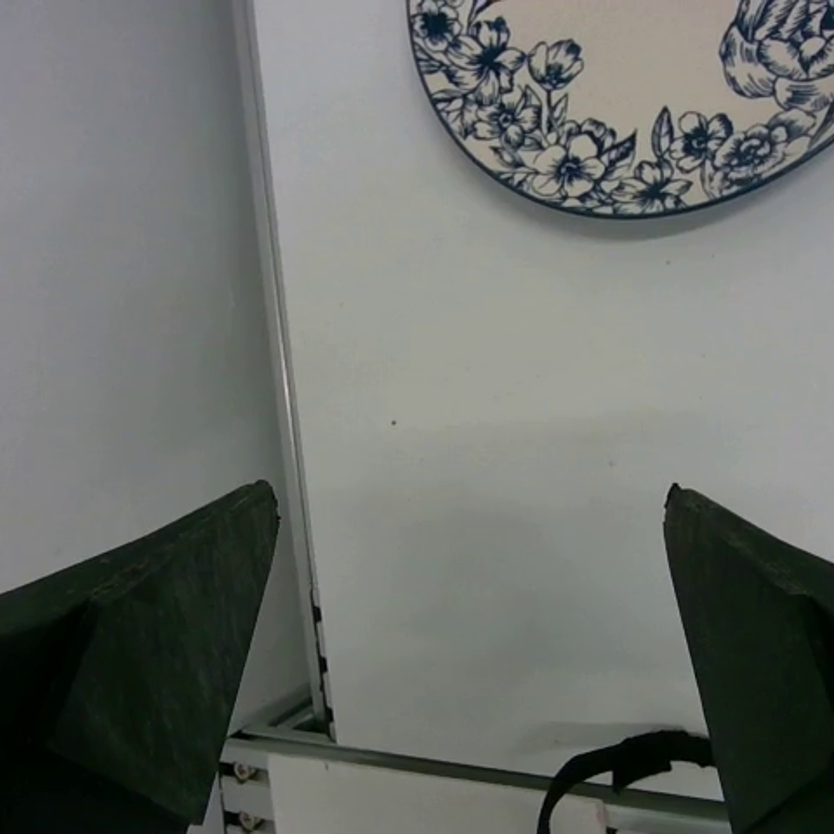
the floral plate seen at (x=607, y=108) sideways distance from gripper (cm; use signs: + is right):
5
forward end effector travel left to the floral plate (cm):
19
